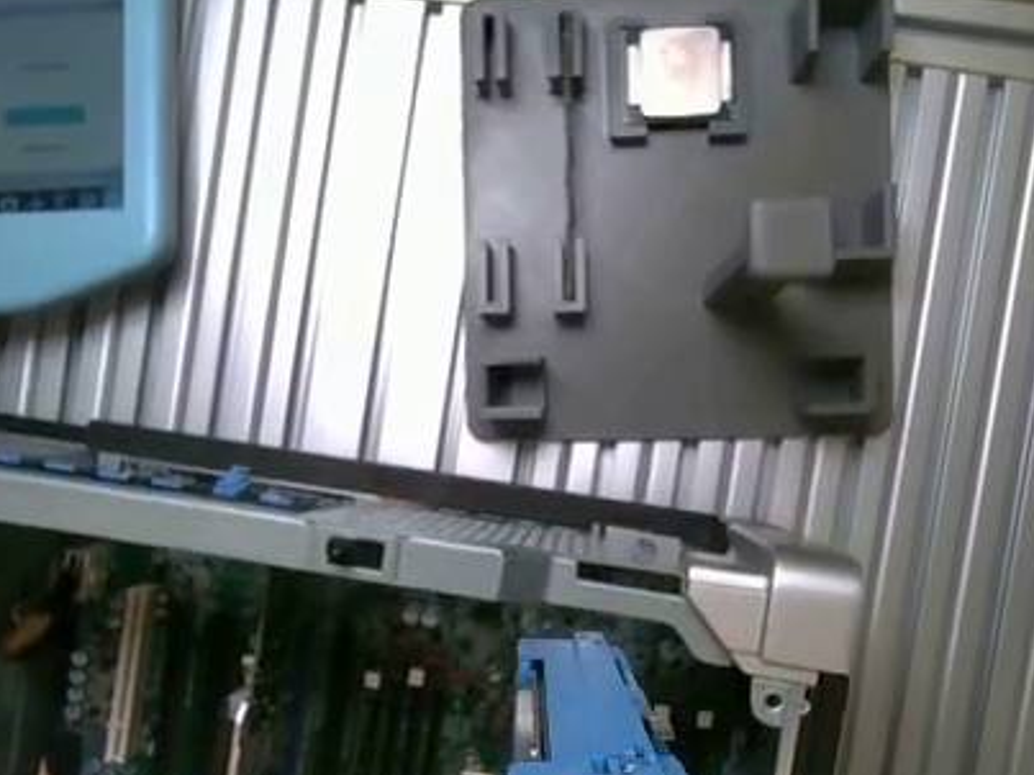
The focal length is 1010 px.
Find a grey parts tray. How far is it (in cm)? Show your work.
Position in the image: (683, 221)
Endpoints: (467, 214), (892, 209)
Size in pixels = √((892 − 467)² + (214 − 209)²) = 425 px
Real size ≈ 19.9 cm
Depth = focal length × real size / size in pixels = 1010 × 19.9 / 425 = 47.3 cm
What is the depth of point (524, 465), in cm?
50.5
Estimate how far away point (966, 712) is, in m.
0.495
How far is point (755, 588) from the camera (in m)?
0.334
